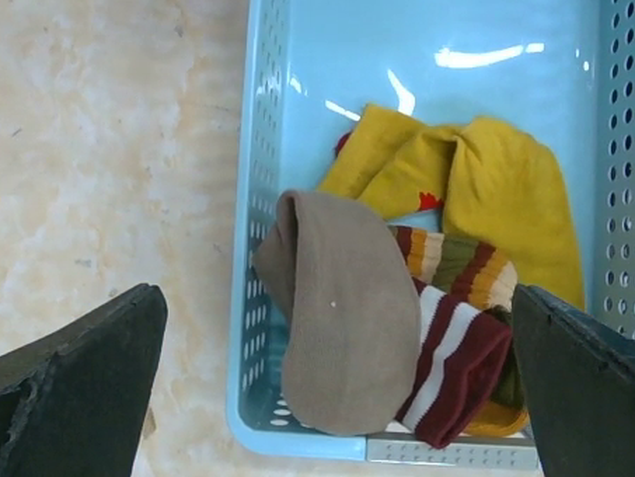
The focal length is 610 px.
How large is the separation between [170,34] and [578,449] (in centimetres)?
34.2

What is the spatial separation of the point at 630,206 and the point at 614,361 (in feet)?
0.84

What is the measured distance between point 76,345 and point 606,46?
13.72 inches

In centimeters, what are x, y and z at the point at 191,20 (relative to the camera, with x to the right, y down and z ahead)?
(-7.8, -13.5, 37.4)

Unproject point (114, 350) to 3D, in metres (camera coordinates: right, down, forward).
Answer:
(-0.039, 0.021, 0.118)

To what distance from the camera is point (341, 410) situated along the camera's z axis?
0.875 ft

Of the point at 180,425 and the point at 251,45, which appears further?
the point at 180,425

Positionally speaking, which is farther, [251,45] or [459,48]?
[459,48]

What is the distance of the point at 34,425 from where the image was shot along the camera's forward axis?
89 millimetres

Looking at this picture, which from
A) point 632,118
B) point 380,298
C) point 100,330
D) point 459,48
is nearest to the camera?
point 100,330

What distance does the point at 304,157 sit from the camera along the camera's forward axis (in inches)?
14.38

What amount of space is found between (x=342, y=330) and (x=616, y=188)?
0.19 metres

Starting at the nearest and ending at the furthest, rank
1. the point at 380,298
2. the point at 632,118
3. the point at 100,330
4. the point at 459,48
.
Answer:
the point at 100,330 < the point at 380,298 < the point at 632,118 < the point at 459,48

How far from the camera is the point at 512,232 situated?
1.134 feet

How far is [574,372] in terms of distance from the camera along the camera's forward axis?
0.358 ft

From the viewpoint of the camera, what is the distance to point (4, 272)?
1.220 feet

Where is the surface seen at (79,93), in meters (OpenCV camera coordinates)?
(-0.147, -0.089, 0.375)

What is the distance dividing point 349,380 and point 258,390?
78 millimetres

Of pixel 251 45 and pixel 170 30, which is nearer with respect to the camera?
pixel 251 45

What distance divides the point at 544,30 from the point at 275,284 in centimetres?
22.9

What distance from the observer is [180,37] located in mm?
374

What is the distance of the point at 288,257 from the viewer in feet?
0.92

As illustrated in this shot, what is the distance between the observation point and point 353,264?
27.4 centimetres
